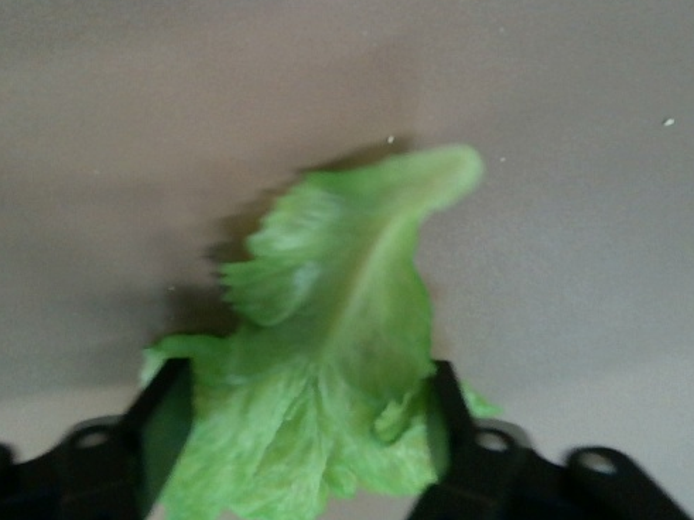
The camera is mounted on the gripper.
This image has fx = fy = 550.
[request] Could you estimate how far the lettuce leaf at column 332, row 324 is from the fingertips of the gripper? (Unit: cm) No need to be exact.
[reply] Around 4 cm to the lettuce leaf at column 332, row 324.
